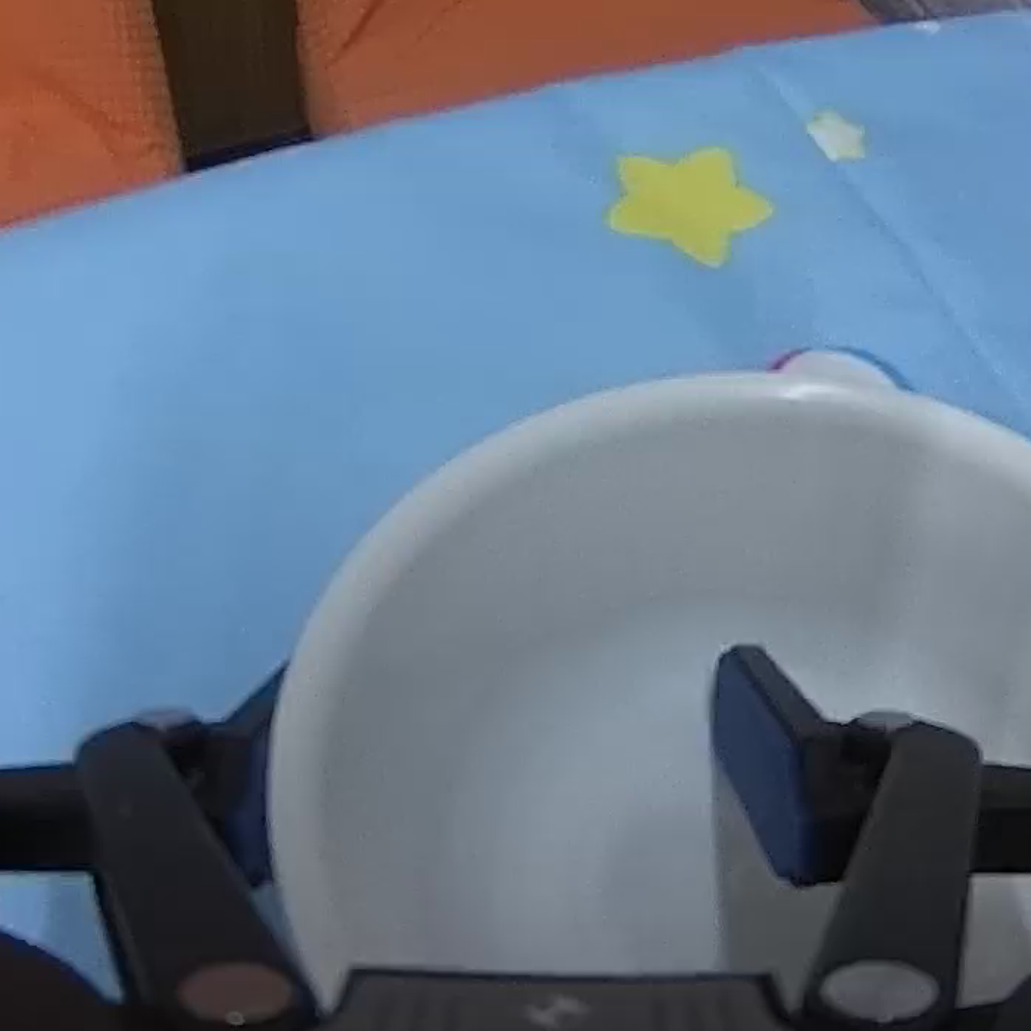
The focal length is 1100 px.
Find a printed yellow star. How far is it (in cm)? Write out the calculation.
Pixel: (690, 202)
Endpoints: (617, 169), (761, 225)
Size in pixels = sqrt((761 - 617)^2 + (225 - 169)^2) = 155 px
Real size ≈ 3.6 cm
Depth = focal length * real size / size in pixels = 1100 * 3.6 / 155 = 25.5 cm
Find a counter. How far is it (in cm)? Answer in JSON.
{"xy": [91, 386], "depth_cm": 19.8}
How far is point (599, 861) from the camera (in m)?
0.149
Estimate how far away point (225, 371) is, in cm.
20.4
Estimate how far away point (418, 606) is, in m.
0.131
